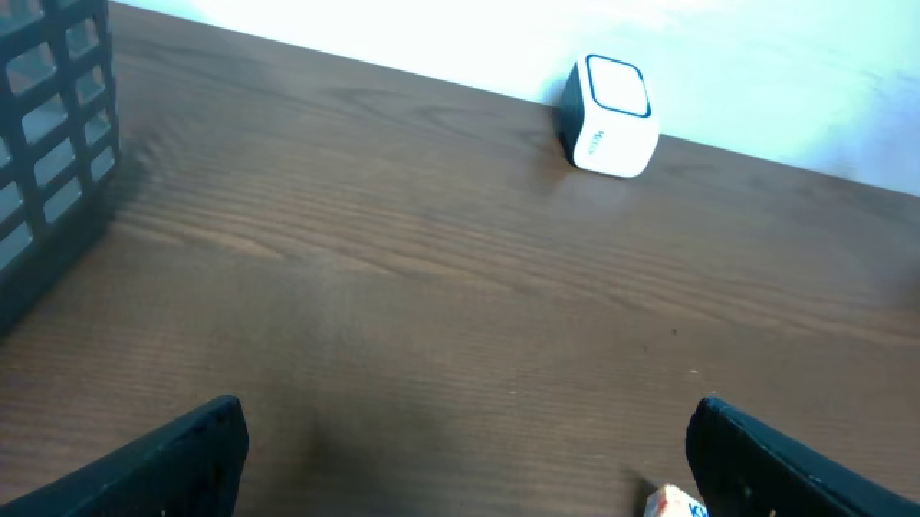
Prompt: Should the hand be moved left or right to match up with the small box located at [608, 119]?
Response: right

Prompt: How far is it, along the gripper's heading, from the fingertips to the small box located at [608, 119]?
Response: approximately 417 millimeters

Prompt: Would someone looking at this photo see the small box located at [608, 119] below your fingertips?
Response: no

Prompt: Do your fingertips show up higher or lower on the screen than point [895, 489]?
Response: higher

